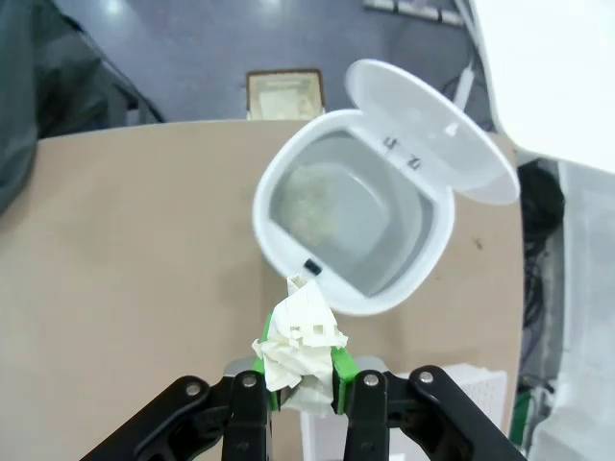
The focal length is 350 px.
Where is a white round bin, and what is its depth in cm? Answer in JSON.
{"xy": [347, 182], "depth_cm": 32.8}
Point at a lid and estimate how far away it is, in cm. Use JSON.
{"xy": [381, 88], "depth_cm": 16.6}
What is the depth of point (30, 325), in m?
0.323
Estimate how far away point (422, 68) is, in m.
1.365
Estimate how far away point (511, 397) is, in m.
0.374
